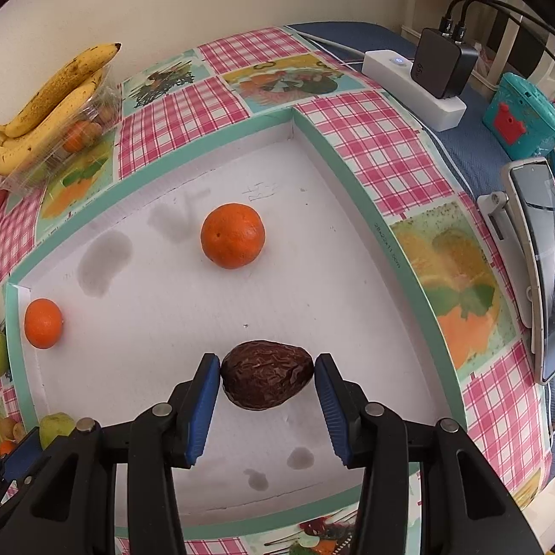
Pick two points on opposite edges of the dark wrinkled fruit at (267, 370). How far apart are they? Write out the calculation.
Real size ≈ 3.2 cm
Edges: (267, 340), (267, 408)
Apparent size = 408 - 340 = 68 px
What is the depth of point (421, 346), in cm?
12.5
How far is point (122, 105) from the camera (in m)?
0.234
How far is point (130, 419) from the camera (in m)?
0.144
